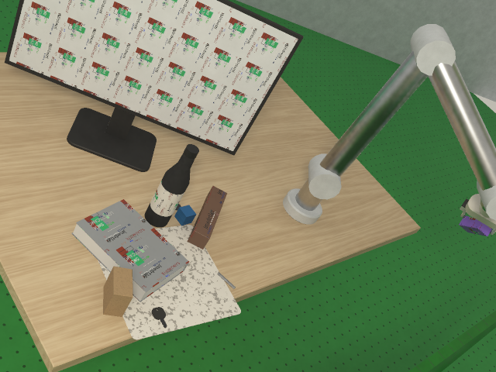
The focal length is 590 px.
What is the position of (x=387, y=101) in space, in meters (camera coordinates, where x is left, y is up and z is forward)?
(-0.343, 0.208, 1.447)

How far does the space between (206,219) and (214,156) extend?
0.327 m

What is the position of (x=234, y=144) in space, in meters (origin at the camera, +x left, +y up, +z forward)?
(0.036, 0.109, 1.557)

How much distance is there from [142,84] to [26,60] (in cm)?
28.0

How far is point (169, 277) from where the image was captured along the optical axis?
1.284 metres

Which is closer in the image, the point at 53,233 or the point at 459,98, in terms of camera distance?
the point at 53,233

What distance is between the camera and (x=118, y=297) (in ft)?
3.724

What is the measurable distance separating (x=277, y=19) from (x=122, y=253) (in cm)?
352.4

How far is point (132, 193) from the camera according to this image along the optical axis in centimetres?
145.4

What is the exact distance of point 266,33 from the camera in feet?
4.457

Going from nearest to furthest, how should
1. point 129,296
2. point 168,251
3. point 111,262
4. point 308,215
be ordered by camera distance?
point 129,296, point 111,262, point 168,251, point 308,215

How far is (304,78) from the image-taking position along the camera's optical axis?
3924 mm

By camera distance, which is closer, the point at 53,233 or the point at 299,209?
the point at 53,233

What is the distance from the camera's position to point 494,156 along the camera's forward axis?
1371 millimetres

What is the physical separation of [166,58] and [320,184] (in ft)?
1.728

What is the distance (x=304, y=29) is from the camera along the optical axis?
4562mm

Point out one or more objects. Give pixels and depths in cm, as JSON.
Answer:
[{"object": "monitor", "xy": [154, 68], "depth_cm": 142.2}, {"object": "bottle", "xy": [171, 189], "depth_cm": 133.3}]

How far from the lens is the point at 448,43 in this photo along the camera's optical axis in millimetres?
1328
